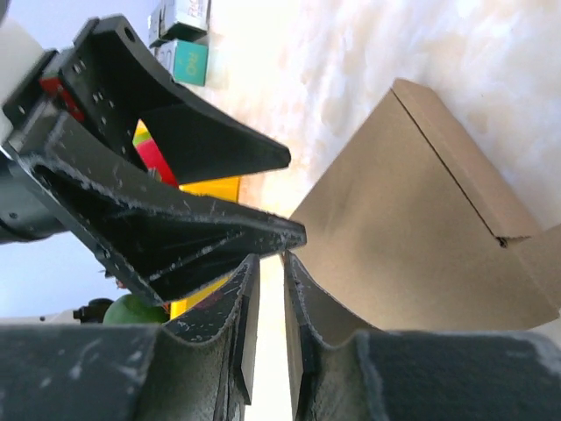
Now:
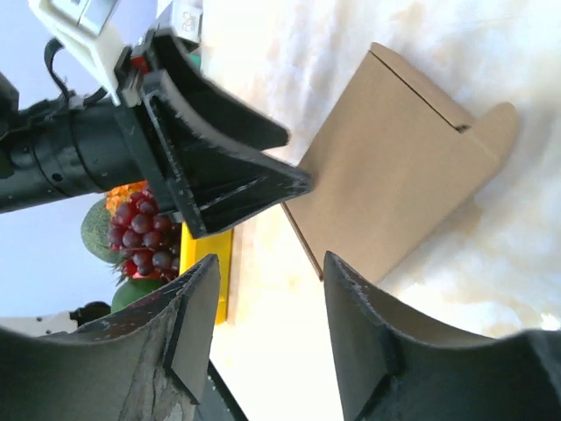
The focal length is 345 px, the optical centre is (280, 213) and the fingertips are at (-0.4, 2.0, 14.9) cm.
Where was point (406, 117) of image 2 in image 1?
[429, 197]
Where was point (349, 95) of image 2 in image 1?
[361, 141]
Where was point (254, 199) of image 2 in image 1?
[230, 253]
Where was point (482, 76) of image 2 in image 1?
[538, 162]
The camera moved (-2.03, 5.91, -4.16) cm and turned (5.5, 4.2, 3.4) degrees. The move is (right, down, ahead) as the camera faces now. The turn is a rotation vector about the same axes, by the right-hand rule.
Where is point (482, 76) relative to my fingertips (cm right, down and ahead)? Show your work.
In image 1: (538, 162)
Lens distortion: small
With the camera's turn undone = (538, 162) rotated by (-5.5, -4.2, -3.4) degrees = (496, 184)
Disparity in y = 184 - 76 = 108 px
Pixels from centre = 184 - 213 = -29 px
Depth = (focal length * move down - pixels from centre * move ahead) / disparity = (345 * 5.91 - (-29) * (-4.16)) / 108 = (2038.95 - 120.64) / 108 = 1918.31 / 108 = 17.8 cm
Right of the camera: about 10.6 cm
Down from the camera: about -7.2 cm
From the fingertips = (right, down, depth) - fingertips = (10.6, -7.2, 17.8) - (-0.4, 2.0, 14.9) = (11.0, -9.2, 2.9) cm
Would the fingertips close on that exact spot? no
